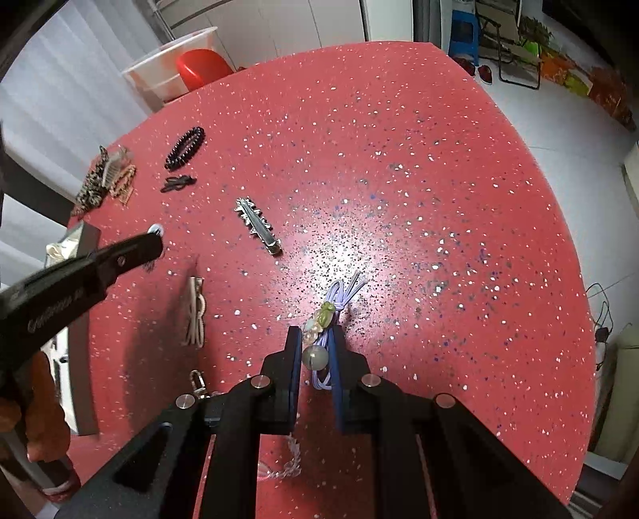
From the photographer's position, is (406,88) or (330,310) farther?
(406,88)

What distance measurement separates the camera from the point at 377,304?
155mm

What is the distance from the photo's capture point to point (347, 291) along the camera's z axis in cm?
15.7

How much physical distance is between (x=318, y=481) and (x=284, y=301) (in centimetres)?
13.5

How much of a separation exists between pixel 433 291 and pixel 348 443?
115 mm

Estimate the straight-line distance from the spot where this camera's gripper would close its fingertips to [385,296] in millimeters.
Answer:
57

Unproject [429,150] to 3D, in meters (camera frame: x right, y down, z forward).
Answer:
(0.102, -0.107, 0.178)

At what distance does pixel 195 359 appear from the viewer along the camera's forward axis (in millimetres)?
169

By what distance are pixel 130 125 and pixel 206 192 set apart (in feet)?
2.957

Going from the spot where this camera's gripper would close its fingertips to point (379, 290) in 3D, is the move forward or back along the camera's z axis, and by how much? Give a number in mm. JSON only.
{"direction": "forward", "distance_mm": 27}

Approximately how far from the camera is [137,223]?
23.0 centimetres

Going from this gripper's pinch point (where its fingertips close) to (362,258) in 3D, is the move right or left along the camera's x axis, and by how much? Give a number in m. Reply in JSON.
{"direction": "right", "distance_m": 0.032}

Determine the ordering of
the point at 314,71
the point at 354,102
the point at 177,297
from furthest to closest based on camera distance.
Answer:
1. the point at 314,71
2. the point at 354,102
3. the point at 177,297

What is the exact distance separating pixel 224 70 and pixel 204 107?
0.632 m

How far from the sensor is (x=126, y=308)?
20.0 cm

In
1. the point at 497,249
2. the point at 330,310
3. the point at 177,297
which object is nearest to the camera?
the point at 330,310

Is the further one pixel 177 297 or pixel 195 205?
pixel 195 205

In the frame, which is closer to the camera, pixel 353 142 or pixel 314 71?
pixel 353 142

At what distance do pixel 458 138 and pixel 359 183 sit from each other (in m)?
0.116

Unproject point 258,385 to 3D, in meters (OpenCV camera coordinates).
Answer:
(-0.017, 0.036, 0.072)

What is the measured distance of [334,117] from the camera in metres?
0.210

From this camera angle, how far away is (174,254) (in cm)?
20.1

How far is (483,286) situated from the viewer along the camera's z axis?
0.464 feet

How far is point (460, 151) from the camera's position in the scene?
0.173 meters

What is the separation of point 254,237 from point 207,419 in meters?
0.146

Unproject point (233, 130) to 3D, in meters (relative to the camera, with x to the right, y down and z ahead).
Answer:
(-0.091, -0.162, 0.236)

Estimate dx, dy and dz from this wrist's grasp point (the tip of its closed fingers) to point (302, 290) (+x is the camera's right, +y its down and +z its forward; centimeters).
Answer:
(-0.8, -2.5, 3.8)
